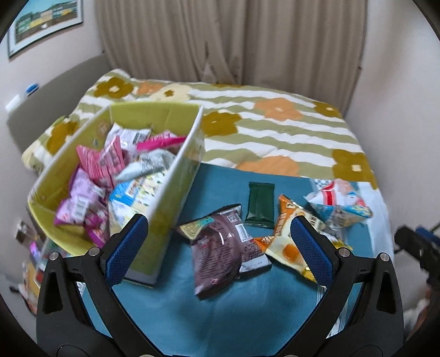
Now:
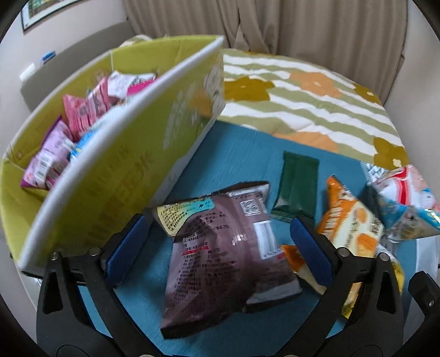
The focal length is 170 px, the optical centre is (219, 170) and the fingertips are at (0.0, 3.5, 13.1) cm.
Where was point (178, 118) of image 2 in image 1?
[184, 173]
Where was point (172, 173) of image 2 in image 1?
[180, 205]
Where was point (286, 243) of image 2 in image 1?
[257, 238]
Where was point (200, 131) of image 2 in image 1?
[193, 175]
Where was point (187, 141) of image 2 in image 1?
[187, 184]
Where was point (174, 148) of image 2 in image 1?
[182, 191]
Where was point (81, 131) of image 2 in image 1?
[102, 178]
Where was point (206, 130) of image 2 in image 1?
[196, 173]
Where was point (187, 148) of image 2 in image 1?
[187, 188]
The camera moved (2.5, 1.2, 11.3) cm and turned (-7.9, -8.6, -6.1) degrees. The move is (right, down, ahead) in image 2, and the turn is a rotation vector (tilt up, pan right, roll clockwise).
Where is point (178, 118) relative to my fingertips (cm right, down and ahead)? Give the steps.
Match in image 1: (184, 173)
Lens distortion: too large to triangulate
Depth by eye ≈ 14.1 cm
Right of the camera ≈ -3.6 cm
Down from the camera ≈ -4.6 cm
From the fingertips = (right, down, depth) - fingertips = (-3.6, -4.6, 14.1) - (0.0, 3.5, 13.1) = (-3.6, -8.1, 1.0) cm
If I closed now, would that point be between the fingertips? no
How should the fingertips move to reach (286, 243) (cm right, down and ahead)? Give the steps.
Match in image 1: (257, 238)
Lens distortion: large, but it mostly cancels out here
With the camera's turn undone = (257, 238) rotated by (7.9, 8.6, 6.1) degrees = (276, 219)
Disparity in y = 219 - 243 = -24 px
Pixels from centre = 219 - 170 = 49 px
Depth = (focal length * move down - pixels from centre * move ahead) / disparity = (170 * 1.2 - 49 * 11.3) / (-24) = (204 - 553.7) / (-24) = -349.7 / (-24) = 14.6 cm
Right of the camera ≈ 6.7 cm
Down from the camera ≈ 7.2 cm
From the fingertips = (right, down, depth) - fingertips = (6.7, 7.2, 14.6) - (0.0, 3.5, 13.1) = (6.7, 3.7, 1.5) cm
If I closed now, would that point be between the fingertips? no
